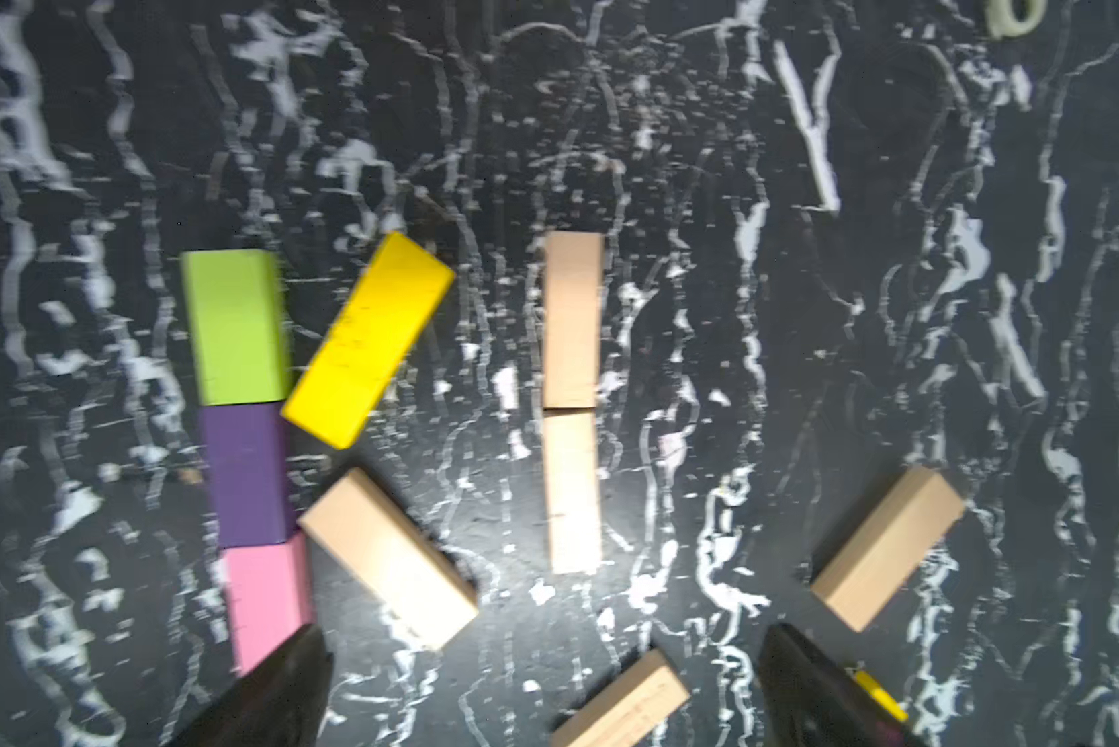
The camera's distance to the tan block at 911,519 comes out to 245 mm.
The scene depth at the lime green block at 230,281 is 189 mm.
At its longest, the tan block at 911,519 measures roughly 90 mm.
